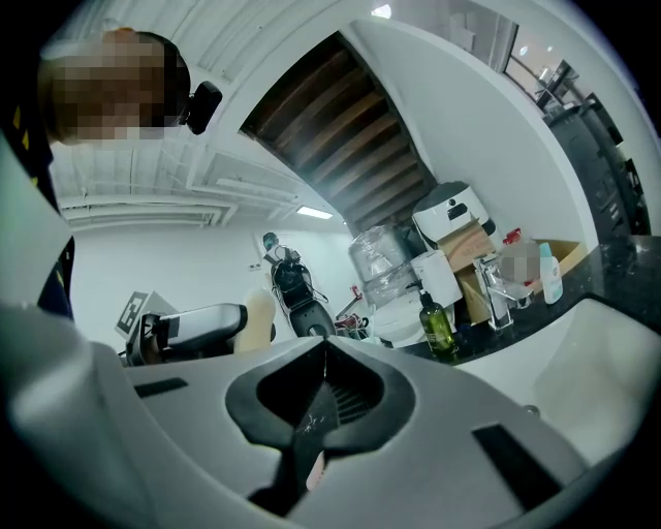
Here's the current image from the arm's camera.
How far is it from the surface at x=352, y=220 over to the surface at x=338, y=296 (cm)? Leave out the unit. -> 178.5
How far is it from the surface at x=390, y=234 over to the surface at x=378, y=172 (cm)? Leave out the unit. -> 95.9
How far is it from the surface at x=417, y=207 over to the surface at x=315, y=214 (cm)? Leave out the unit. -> 246.0
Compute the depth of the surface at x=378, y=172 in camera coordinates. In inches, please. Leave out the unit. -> 69.7
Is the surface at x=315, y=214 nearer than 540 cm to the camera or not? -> yes
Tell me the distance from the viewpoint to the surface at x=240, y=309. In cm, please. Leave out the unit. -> 12.2
